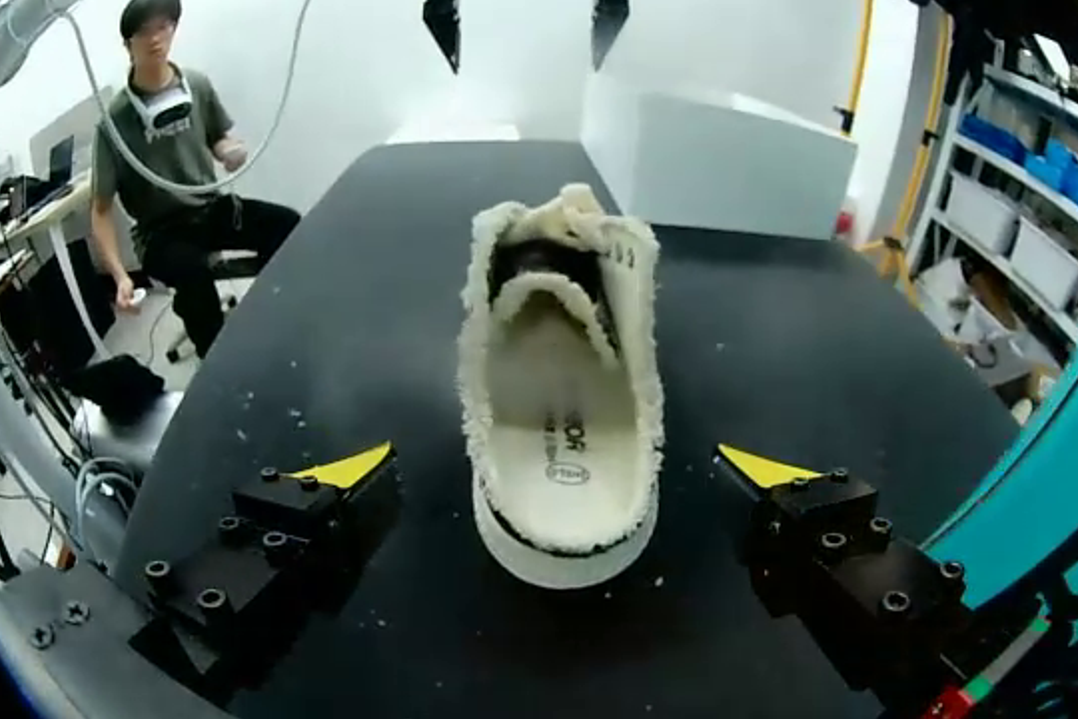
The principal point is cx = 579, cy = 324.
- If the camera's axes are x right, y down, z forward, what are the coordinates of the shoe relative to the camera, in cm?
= [0.0, 3.1, 19.7]
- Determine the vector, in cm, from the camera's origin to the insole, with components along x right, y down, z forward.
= [0.2, 5.5, 17.3]
